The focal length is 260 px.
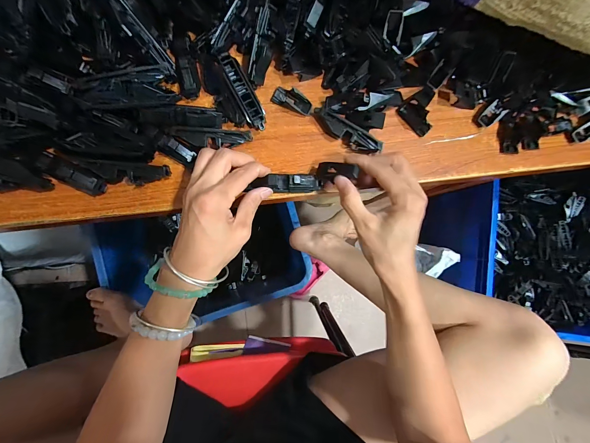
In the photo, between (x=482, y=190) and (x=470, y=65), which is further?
(x=482, y=190)

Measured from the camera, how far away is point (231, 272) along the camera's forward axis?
724 mm

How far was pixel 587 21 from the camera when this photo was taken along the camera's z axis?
8.93 inches

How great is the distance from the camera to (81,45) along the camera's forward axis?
25.7cm

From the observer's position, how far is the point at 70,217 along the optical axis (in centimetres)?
25.3

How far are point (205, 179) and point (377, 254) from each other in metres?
0.17

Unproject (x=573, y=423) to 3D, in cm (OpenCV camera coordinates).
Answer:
(94.3, 68.5, 89.7)

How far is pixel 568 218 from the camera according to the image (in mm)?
698

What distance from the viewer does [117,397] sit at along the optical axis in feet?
0.73

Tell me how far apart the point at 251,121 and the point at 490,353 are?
0.39m

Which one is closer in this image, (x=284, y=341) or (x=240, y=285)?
(x=284, y=341)

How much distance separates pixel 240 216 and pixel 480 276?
65.7 centimetres

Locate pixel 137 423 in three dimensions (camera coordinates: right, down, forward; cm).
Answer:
(-13.2, 16.9, 22.1)

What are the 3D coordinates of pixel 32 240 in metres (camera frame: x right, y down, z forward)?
(-0.611, 0.043, 0.616)

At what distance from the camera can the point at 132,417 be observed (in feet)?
0.72

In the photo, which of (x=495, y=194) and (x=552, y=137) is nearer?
(x=552, y=137)

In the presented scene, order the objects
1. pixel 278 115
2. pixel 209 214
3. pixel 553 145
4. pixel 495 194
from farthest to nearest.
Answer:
1. pixel 495 194
2. pixel 553 145
3. pixel 278 115
4. pixel 209 214

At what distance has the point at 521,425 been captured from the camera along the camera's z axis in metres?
1.00

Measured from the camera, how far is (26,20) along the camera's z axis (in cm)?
19.5

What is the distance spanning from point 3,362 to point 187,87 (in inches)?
19.15

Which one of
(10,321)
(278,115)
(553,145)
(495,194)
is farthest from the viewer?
(495,194)

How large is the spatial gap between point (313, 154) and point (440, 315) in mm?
276

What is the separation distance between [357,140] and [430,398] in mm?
270
